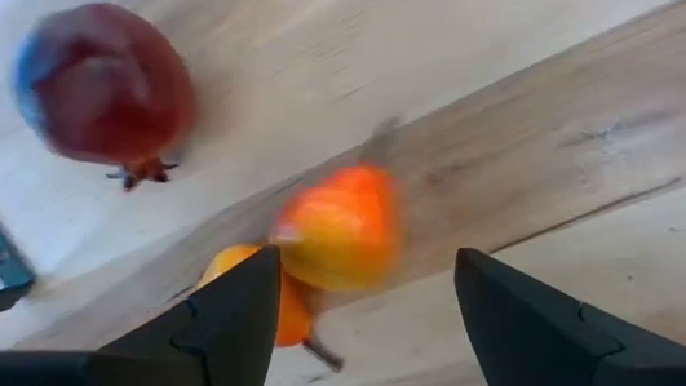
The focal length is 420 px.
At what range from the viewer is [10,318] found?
17.4cm

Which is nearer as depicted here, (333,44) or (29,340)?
(333,44)

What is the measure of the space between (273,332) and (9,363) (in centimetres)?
6.8

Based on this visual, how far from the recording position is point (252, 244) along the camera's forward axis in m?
0.14

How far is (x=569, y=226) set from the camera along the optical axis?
0.378 feet

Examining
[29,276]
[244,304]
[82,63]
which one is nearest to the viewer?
[244,304]

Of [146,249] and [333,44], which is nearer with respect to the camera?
[333,44]

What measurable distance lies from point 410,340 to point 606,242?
6.1 centimetres

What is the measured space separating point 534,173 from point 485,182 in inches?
0.51

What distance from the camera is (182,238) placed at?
0.15m

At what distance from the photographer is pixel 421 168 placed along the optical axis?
12.5 centimetres

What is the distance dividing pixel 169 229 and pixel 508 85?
12.1 cm

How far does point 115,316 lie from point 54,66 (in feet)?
0.32

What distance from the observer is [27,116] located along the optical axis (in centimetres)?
11.1

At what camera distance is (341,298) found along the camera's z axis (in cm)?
13.4

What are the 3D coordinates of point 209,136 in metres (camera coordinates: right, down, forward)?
(-0.046, -0.020, 0.143)

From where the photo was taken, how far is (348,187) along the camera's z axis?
0.11 meters

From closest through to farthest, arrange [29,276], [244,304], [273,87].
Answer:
1. [244,304]
2. [273,87]
3. [29,276]

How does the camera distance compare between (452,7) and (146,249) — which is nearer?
(452,7)

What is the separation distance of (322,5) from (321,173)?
0.05 m

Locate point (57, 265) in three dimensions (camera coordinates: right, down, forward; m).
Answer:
(-0.117, 0.030, 0.165)

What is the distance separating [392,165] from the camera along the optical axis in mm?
127

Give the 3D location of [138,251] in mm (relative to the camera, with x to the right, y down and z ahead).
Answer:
(-77, 22, 154)
